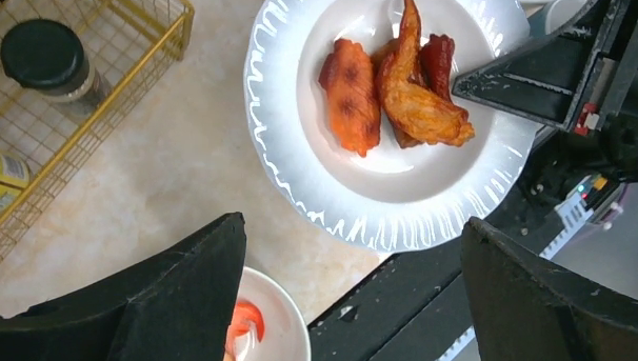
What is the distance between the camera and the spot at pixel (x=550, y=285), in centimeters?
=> The spot at pixel (x=550, y=285) appears at a camera distance of 8.6 centimetres.
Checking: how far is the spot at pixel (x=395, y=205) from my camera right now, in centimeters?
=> The z-distance from the camera to the spot at pixel (x=395, y=205) is 30.3 centimetres.
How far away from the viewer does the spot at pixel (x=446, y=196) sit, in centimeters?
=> Along the camera's viewing axis, the spot at pixel (x=446, y=196) is 31.3 centimetres out.
